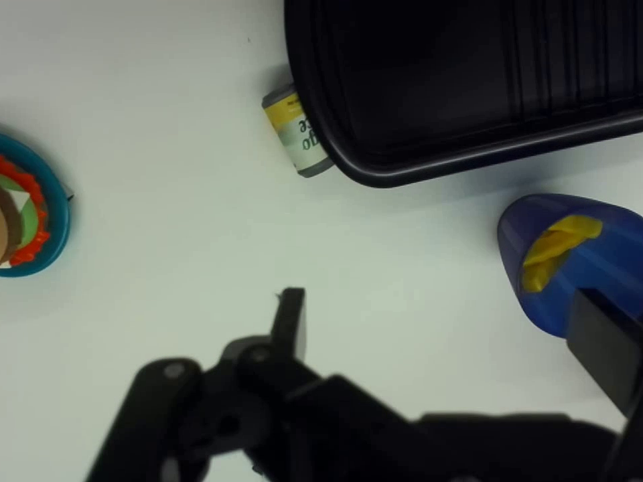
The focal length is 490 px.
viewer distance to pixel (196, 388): 106 mm
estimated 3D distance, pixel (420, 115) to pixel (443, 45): 43 mm
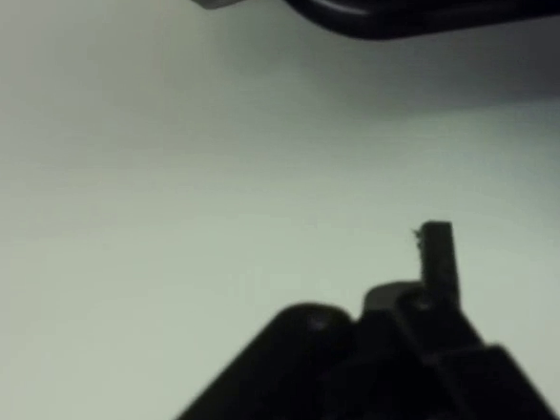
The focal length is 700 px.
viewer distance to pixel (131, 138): 243 mm
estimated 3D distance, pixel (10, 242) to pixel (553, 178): 187 mm
